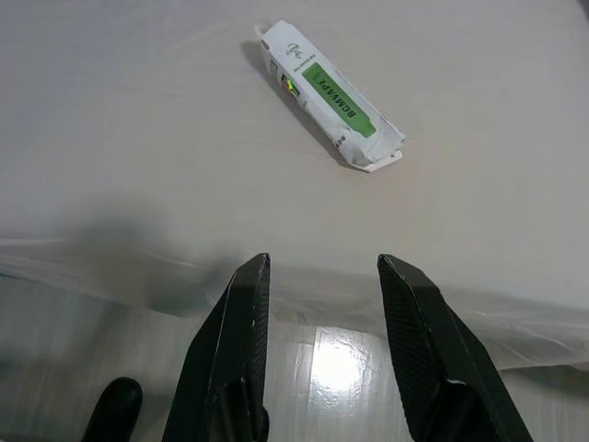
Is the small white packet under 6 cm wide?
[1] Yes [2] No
1
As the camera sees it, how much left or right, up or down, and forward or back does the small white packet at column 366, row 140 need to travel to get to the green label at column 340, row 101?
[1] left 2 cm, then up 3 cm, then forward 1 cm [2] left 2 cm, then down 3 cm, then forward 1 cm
1
